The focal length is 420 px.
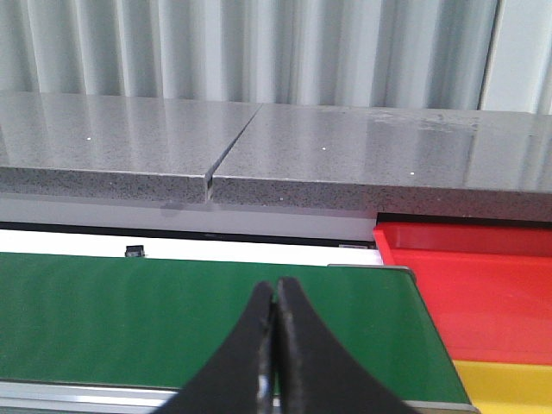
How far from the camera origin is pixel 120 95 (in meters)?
1.176

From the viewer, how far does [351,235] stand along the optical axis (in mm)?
570

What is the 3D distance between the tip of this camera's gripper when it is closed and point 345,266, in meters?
0.280

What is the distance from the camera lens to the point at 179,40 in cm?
109.4

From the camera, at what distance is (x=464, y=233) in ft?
1.794

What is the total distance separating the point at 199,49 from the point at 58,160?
0.619 m

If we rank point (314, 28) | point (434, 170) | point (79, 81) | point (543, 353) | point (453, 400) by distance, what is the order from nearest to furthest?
point (453, 400), point (543, 353), point (434, 170), point (314, 28), point (79, 81)

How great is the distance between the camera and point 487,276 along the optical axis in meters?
0.507

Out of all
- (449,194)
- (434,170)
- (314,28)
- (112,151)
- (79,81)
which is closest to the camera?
(449,194)

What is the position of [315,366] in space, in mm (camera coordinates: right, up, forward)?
(7, -29, 73)

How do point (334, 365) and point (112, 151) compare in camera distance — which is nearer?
point (334, 365)

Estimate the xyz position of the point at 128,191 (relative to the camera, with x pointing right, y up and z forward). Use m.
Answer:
(-0.187, 0.008, 0.552)

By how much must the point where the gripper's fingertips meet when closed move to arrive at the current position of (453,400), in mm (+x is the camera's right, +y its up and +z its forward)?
(102, -87, 134)

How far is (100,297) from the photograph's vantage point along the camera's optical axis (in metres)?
0.337

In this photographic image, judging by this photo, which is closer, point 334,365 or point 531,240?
point 334,365

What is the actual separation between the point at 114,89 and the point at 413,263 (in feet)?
3.186

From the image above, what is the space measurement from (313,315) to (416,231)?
0.492 metres

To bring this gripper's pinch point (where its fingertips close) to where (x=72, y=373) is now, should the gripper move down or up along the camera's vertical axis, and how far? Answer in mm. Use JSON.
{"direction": "down", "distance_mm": 76}

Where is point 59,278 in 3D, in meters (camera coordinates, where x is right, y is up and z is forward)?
(-0.181, -0.068, 0.361)

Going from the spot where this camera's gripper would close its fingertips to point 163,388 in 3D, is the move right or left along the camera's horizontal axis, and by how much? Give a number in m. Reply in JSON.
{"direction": "left", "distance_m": 0.069}

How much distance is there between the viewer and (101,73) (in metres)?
1.157

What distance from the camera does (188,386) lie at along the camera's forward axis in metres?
0.068

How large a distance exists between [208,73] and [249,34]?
0.471 ft

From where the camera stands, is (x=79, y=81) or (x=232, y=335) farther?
(x=79, y=81)

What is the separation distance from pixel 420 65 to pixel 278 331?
1.077 metres

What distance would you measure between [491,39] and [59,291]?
3.487 feet

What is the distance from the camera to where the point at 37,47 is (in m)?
1.124
